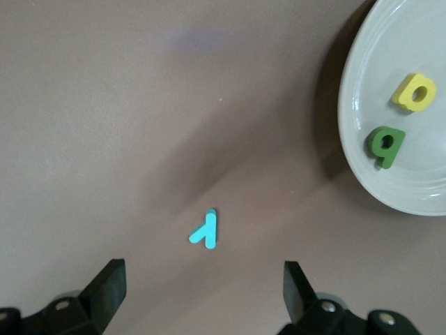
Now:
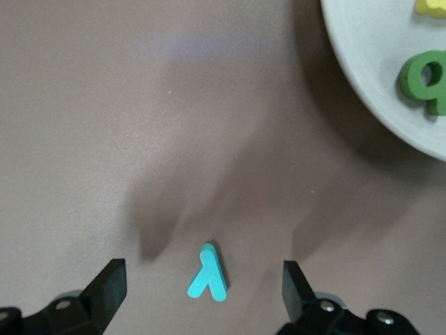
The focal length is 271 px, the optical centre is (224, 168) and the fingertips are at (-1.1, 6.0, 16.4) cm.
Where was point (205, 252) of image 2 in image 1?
[210, 214]
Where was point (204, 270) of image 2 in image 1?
[205, 226]
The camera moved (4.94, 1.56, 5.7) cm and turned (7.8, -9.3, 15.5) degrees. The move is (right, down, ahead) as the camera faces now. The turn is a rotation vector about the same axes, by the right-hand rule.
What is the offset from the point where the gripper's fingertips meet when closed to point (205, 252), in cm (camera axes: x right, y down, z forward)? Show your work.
Match in image 1: (210, 214)
Lens distortion: small
Without the rotation = (210, 214) rotated by (-7.8, 9.3, -15.5) degrees = (272, 249)
Parallax in x = 272 - 205 = 67 px
Pixels from centre = 272 - 224 = 48 px
Depth = (focal length * move right - pixels from centre * move ahead) / parallax = (271 * 4.94 - 48 * 5.7) / 67 = (1338.74 - 273.6) / 67 = 1065.14 / 67 = 15.9 cm
Right of the camera = (x - centre x) * depth / focal length = (205 - 224) * 15.9 / 271 = -1.1 cm
Down from the camera = (y - centre y) * depth / focal length = (252 - 168) * 15.9 / 271 = 4.9 cm
Offset = (right, down, depth) - fingertips = (-1.1, 4.9, 15.9) - (-1.1, 6.0, 16.4) = (0.0, -1.1, -0.5) cm
Between the fingers? maybe
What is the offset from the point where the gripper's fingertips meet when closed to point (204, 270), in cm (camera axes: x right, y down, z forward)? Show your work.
Match in image 1: (205, 226)
Lens distortion: small
Without the rotation = (205, 226) rotated by (-7.8, 9.3, -15.5) degrees = (271, 263)
Parallax in x = 271 - 204 = 67 px
Pixels from centre = 271 - 224 = 47 px
Depth = (focal length * move right - pixels from centre * move ahead) / parallax = (271 * 4.94 - 47 * 5.7) / 67 = (1338.74 - 267.9) / 67 = 1070.84 / 67 = 16.0 cm
Right of the camera = (x - centre x) * depth / focal length = (204 - 224) * 16.0 / 271 = -1.2 cm
Down from the camera = (y - centre y) * depth / focal length = (270 - 168) * 16.0 / 271 = 6.0 cm
Offset = (right, down, depth) - fingertips = (-1.2, 6.0, 16.0) - (-1.1, 6.0, 16.4) = (-0.1, 0.0, -0.4) cm
Between the fingers? yes
